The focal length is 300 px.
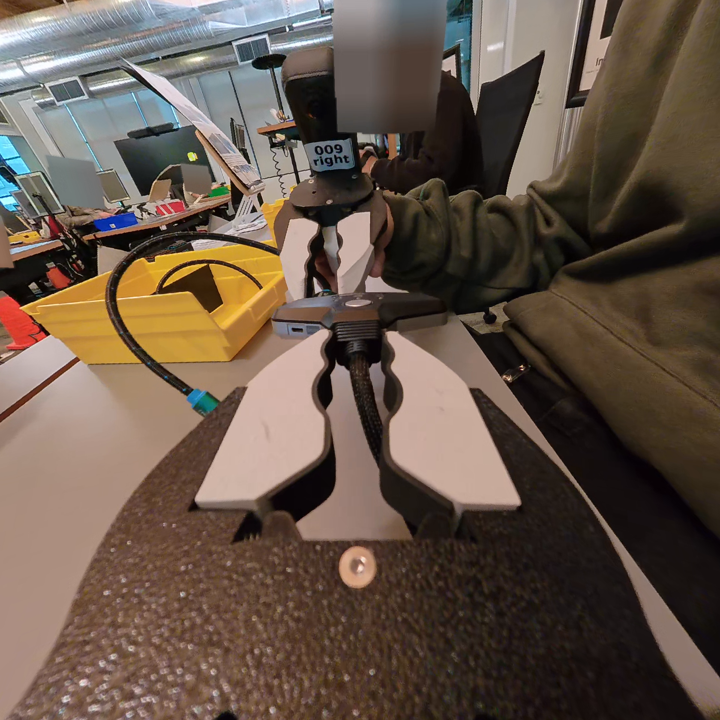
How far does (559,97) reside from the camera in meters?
3.10

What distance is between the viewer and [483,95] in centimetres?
119.2

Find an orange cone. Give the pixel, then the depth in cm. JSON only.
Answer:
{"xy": [15, 323], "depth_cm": 251.8}

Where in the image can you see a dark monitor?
(163,159)

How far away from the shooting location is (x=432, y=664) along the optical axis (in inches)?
1.57

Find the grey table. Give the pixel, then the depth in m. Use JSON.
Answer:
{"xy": [97, 428], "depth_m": 0.327}

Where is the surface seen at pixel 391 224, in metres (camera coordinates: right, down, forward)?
(0.032, -0.140, 0.312)

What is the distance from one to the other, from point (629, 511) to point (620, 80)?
1.105 ft

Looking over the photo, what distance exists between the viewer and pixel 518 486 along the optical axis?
6.6 cm

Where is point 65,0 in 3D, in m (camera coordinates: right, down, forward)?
(-3.630, -4.424, 3.718)

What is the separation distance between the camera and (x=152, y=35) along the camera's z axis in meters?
4.25

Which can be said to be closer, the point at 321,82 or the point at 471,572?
the point at 471,572

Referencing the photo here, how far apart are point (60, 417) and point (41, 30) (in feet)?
21.95

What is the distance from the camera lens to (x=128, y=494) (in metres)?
0.25

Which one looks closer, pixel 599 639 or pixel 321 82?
pixel 599 639

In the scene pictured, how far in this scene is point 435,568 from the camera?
4.9cm

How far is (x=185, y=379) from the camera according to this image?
14.95 inches

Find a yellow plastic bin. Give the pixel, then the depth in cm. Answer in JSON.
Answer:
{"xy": [156, 323], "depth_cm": 37.6}

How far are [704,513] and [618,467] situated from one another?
0.05 m

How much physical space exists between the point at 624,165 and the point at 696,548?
292 millimetres

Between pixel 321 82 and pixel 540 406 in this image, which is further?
pixel 540 406

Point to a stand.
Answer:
(218, 156)
